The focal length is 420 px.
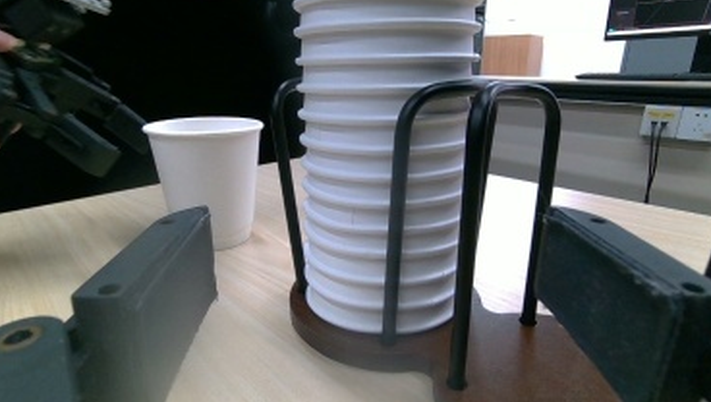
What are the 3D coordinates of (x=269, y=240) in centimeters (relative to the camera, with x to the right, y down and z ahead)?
(-7.1, 3.3, 34.5)

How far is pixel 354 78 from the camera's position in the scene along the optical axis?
171 millimetres

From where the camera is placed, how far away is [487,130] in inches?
6.01

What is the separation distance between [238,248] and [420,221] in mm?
188

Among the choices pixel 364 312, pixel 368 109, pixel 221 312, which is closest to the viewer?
pixel 368 109

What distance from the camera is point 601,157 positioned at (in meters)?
1.367

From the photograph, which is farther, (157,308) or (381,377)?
(381,377)

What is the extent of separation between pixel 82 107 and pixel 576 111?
1437mm

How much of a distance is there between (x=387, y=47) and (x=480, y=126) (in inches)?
1.98

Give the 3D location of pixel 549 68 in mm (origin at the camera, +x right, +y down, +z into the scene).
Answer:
(1849, -1264, 4066)

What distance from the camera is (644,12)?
1485 mm

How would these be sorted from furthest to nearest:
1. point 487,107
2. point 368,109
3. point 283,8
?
point 283,8, point 368,109, point 487,107

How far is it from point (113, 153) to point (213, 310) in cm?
12.9

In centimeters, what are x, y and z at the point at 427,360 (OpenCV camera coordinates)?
(3.3, 7.2, 19.1)

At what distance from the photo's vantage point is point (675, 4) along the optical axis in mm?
1427

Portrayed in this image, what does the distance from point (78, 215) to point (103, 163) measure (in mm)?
163

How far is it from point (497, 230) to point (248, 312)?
0.746 feet

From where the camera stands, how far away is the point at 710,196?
1197mm

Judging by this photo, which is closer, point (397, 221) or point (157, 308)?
point (157, 308)

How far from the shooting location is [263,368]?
7.78 inches

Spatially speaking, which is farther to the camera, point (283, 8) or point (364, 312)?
point (283, 8)

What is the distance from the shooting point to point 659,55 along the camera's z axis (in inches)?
70.27

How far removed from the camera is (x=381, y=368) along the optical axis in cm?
19.6
